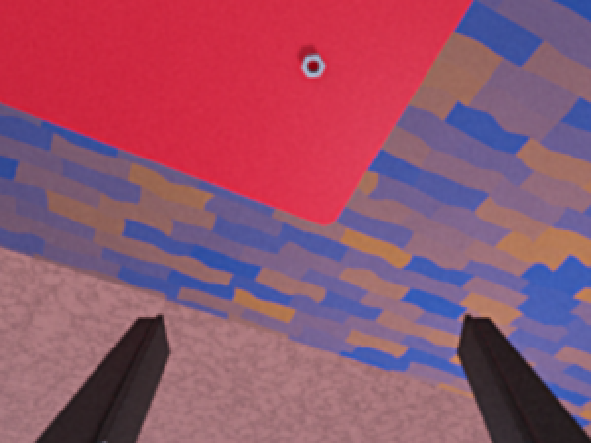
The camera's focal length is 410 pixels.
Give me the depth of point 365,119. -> 0.356m
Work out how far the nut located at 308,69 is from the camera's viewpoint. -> 0.326m
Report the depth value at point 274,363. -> 2.083m
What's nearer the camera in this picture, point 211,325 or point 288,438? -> point 211,325
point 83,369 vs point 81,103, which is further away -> point 83,369
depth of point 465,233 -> 0.428m
